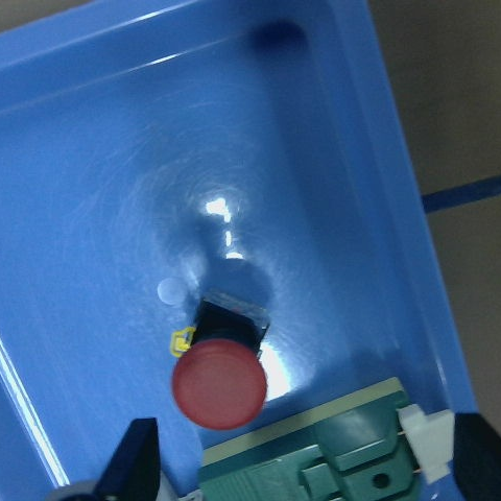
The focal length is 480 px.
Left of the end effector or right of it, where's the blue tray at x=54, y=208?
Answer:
left
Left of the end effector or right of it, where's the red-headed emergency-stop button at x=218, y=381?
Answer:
left
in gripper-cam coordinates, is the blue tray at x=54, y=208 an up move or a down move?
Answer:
up
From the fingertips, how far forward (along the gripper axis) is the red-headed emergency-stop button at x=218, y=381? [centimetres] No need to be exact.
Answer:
3 centimeters
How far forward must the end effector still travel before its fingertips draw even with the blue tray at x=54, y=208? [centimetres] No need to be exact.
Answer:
10 centimeters
